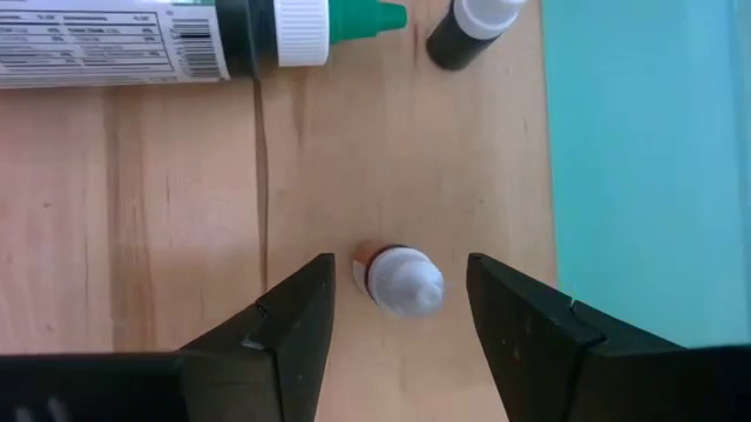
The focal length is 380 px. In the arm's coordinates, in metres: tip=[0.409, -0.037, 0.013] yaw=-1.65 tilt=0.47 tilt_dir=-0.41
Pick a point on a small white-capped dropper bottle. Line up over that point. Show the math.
Small white-capped dropper bottle: at (397, 279)
Going straight down, the gripper lands at: (412, 275)
Offset right in the picture ≈ -0.006 m
Offset up in the picture ≈ 0.000 m
Picture right, in the arm's axes = (cos(yaw), sin(yaw)) = (cos(-1.65), sin(-1.65)) = (-0.079, -0.997)
Picture up, in the arm's axes = (-sin(yaw), cos(yaw)) = (0.997, -0.079)
Move = offset right × picture right + offset up × picture up = -0.006 × (-0.079, -0.997) + 0.000 × (0.997, -0.079) = (0.000, 0.006) m
Goal = tip + move = (0.409, -0.037) + (0.000, 0.006) = (0.409, -0.031) m
Length of the move = √(0.000² + 0.006²) = 0.006 m
Lined up already (within 0.02 m)? 0.006 < 0.02, so yes
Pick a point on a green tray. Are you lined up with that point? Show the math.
Green tray: at (651, 164)
Going straight down, the gripper lands at: (412, 275)
Offset right in the picture ≈ 0.108 m
Offset up in the picture ≈ 0.042 m
Picture right, in the arm's axes = (cos(yaw), sin(yaw)) = (cos(-1.65), sin(-1.65)) = (-0.079, -0.997)
Picture up, in the arm's axes = (-sin(yaw), cos(yaw)) = (0.997, -0.079)
Move = offset right × picture right + offset up × picture up = 0.108 × (-0.079, -0.997) + 0.042 × (0.997, -0.079) = (0.033, -0.111) m
Goal = tip + move = (0.409, -0.037) + (0.033, -0.111) = (0.442, -0.148) m
Length of the move = √(0.033² + (-0.111)²) = 0.116 m
Lined up (within 0.02 m)? 0.116 ≥ 0.02, so no
